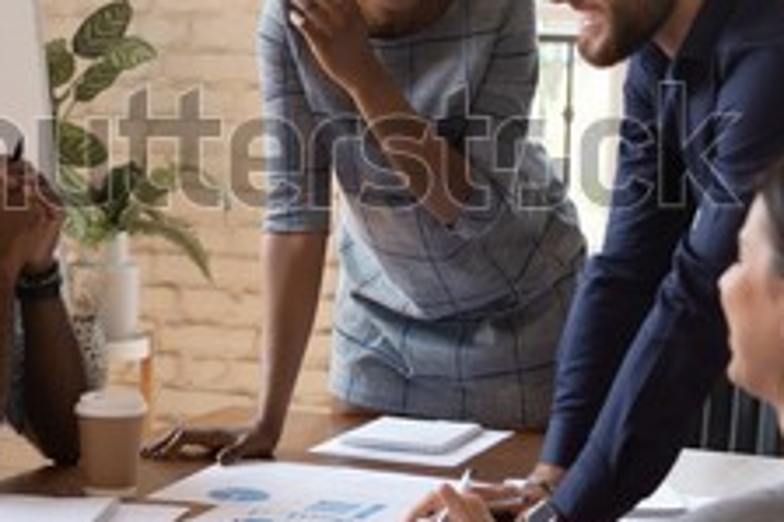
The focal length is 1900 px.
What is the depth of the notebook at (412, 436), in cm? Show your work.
Edge pixels: (349, 431), (472, 439)
Actual span ≈ 14.8 cm
Span in the image = √((472 - 349)² + (439 - 431)²) = 123 px
Distance = focal length × actual span / span in the image = 1900 × 14.8 / 123 = 228.6 cm
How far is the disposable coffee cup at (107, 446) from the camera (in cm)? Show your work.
Edge pixels: (110, 386), (110, 493)
Actual span ≈ 11.4 cm
Span in the image = 493 - 386 = 107 px
Distance = focal length × actual span / span in the image = 1900 × 11.4 / 107 = 202.4 cm
